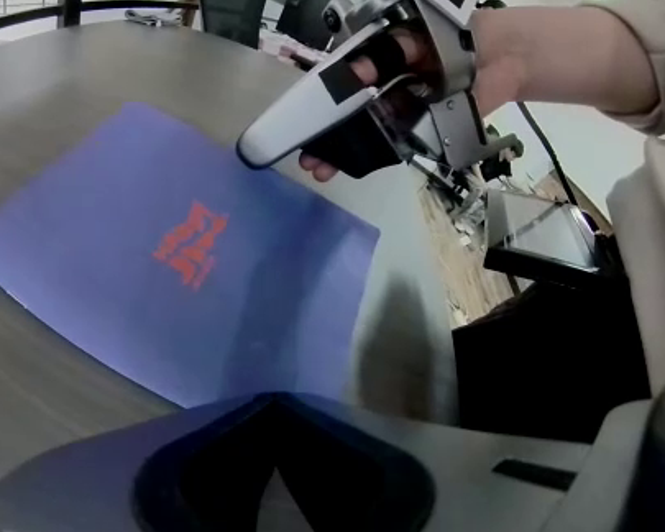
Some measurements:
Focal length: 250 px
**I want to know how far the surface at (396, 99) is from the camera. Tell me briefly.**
6.1 inches or so.

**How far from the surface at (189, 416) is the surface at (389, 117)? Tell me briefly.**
Approximately 8.2 inches.

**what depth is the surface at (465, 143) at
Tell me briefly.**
I'd say 6.1 inches.

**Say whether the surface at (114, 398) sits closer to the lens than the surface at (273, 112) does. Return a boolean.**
true

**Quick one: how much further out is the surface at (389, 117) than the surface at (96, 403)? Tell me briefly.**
About 4.0 inches.

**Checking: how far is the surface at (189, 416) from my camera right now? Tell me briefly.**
I'd say 2.8 inches.

